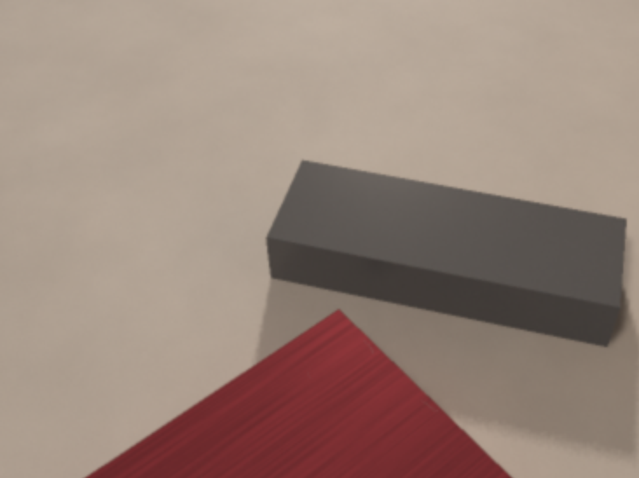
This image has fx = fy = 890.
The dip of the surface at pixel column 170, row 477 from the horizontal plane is 0°.
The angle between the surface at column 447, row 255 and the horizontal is 0°.
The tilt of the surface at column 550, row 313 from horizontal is 90°.
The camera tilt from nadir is 42°.
